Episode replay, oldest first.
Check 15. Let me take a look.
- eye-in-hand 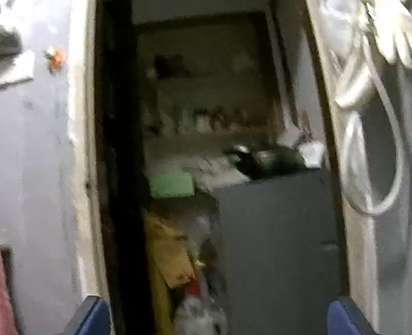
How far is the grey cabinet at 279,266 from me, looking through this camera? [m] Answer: 1.17
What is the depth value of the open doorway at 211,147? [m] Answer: 2.17
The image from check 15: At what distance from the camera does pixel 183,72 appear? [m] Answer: 2.25
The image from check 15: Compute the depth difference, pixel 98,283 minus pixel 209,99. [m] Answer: -1.39
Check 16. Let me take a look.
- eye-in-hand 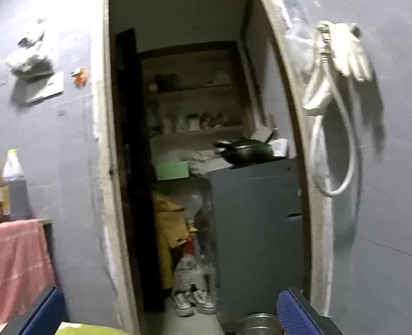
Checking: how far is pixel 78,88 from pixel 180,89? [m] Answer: 1.40
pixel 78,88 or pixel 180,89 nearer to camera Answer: pixel 78,88
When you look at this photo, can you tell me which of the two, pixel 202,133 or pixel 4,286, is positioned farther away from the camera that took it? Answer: pixel 202,133
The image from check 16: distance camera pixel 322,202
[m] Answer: 0.80
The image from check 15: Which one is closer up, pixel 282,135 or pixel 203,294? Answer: pixel 203,294
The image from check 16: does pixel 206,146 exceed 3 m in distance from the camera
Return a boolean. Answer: false
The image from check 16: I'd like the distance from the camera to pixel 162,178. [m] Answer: 1.93
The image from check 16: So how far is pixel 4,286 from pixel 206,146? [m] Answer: 1.81
